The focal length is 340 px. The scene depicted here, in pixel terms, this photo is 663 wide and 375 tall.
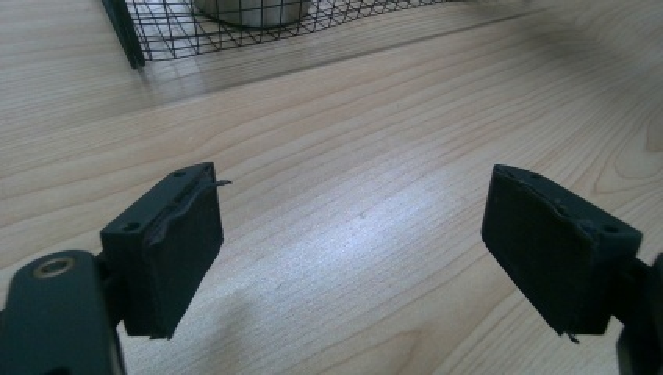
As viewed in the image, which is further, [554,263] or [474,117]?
[474,117]

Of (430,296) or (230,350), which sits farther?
(430,296)

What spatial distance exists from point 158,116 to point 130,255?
0.130 metres

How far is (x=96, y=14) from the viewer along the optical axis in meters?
0.215

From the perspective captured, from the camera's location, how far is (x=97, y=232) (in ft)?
0.448

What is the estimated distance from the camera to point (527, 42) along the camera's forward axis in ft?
0.930

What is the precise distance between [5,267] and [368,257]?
138mm

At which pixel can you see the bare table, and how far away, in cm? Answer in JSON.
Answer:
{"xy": [352, 157], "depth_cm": 18.0}

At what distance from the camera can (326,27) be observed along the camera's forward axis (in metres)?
0.247

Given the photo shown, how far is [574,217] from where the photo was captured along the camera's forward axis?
0.234 ft

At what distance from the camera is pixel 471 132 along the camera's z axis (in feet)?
0.679

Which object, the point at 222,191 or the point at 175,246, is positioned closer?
the point at 175,246

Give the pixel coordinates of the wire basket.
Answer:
(235, 27)

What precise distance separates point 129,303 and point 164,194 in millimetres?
25

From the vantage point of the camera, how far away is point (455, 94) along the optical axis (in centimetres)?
22.6

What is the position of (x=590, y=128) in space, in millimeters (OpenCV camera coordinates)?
(175, -40, 228)

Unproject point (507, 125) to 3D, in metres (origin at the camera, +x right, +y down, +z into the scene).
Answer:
(0.112, -0.040, 0.216)

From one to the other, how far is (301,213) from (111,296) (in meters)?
0.095

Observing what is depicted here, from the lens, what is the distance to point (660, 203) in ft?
0.643
